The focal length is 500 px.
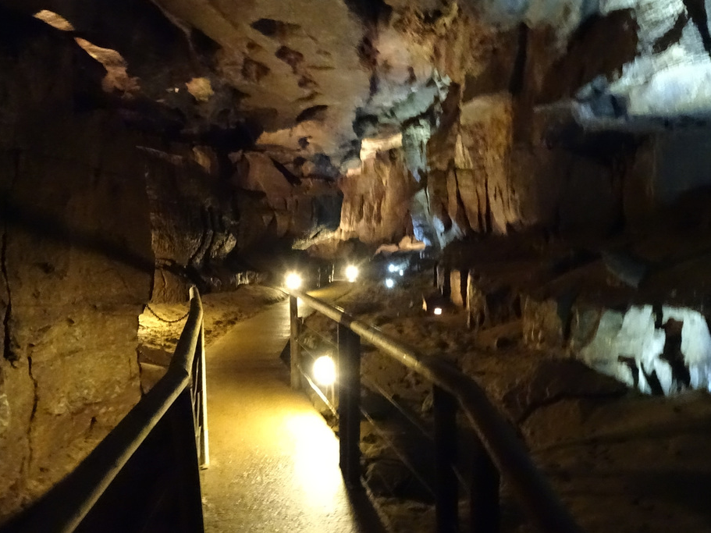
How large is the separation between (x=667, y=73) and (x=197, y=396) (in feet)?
23.7

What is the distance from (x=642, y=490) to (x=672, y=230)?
5244 millimetres

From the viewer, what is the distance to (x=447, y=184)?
11.5 m

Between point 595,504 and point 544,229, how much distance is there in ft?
21.1

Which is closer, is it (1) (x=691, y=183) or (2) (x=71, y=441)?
(2) (x=71, y=441)

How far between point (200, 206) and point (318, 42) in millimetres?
7178

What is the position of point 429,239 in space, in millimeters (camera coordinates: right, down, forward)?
(3020, -1080, 20400)

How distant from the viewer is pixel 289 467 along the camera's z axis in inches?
140

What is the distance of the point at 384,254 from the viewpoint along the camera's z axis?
73.1ft

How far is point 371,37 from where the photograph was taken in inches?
400

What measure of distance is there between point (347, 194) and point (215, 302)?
11538 millimetres

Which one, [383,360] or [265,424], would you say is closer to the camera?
[265,424]

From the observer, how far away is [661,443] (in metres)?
4.23

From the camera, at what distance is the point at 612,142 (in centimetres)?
873

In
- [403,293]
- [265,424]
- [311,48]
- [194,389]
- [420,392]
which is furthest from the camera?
[403,293]

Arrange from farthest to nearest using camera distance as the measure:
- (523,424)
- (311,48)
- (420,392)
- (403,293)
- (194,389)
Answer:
(403,293) → (311,48) → (420,392) → (523,424) → (194,389)

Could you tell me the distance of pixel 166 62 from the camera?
37.7ft

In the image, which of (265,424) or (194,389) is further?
(265,424)

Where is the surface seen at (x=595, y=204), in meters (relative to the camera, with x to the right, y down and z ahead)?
(4.04, -1.05, 8.44)

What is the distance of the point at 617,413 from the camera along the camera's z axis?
5.13 metres

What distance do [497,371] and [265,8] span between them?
7417 mm

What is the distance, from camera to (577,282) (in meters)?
7.12

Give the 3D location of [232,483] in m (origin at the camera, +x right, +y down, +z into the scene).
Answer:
(-0.82, 1.45, 3.34)
